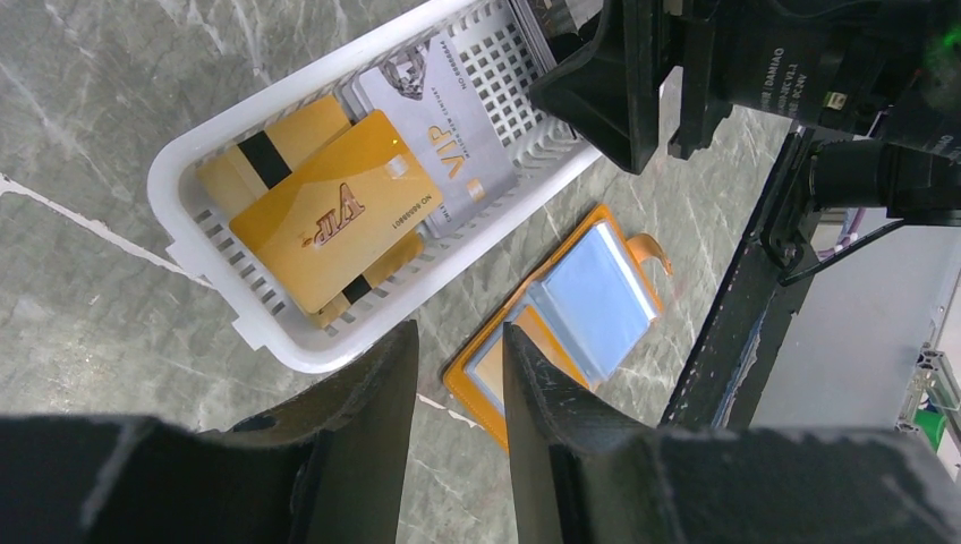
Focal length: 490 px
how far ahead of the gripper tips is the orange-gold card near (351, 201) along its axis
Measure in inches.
3.4 inches
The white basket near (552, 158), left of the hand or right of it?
Right
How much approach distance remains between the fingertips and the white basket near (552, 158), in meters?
0.146 meters
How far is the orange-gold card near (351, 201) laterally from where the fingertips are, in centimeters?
Left 5.3 centimeters
